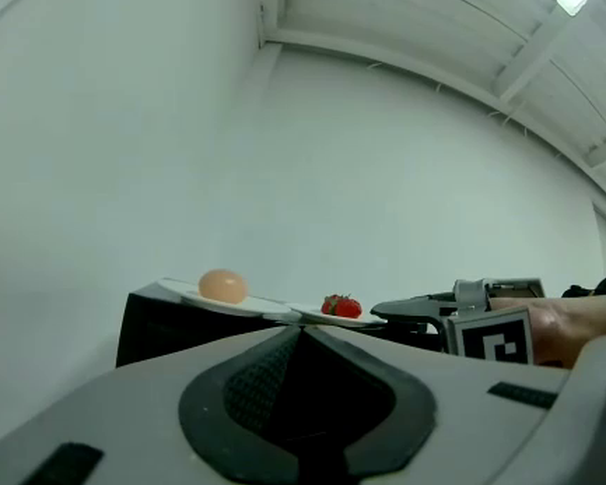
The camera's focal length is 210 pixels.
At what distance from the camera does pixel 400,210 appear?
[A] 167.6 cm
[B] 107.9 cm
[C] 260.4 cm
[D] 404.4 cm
B
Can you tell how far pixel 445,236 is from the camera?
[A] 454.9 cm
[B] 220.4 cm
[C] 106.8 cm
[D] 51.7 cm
C
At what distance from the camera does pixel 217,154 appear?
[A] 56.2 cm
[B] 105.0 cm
B
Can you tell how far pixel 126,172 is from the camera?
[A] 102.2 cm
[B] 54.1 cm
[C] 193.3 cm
B
